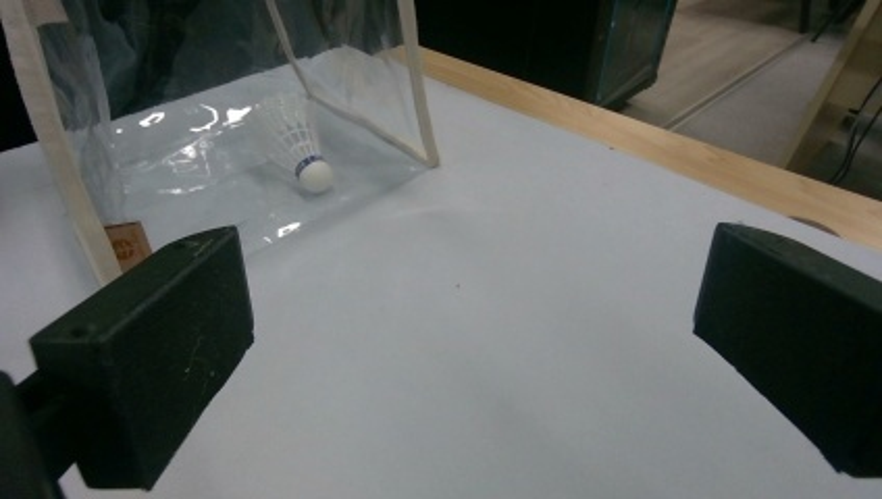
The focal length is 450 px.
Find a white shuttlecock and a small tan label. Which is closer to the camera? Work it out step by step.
White shuttlecock: pixel (302, 142), depth ≈ 35.8 cm
Small tan label: pixel (127, 248), depth ≈ 25.5 cm
Depths: 25.5 < 35.8
Closer to the camera: small tan label
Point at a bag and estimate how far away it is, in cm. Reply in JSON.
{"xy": [211, 115], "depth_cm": 47.2}
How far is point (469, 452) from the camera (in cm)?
20.4
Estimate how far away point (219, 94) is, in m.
0.505
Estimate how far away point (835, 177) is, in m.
1.444
